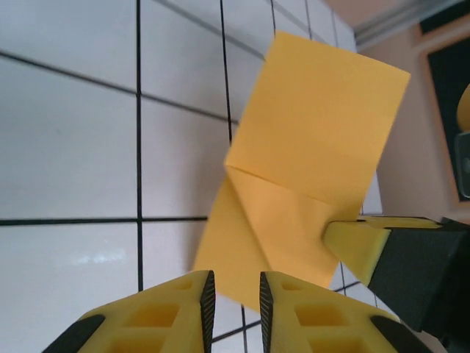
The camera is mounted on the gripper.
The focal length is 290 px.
| the thin orange-yellow paper sheet length | 7.6 inches |
| breadth of the thin orange-yellow paper sheet | 3.6 inches |
| the thin orange-yellow paper sheet depth value | 7.6 inches |
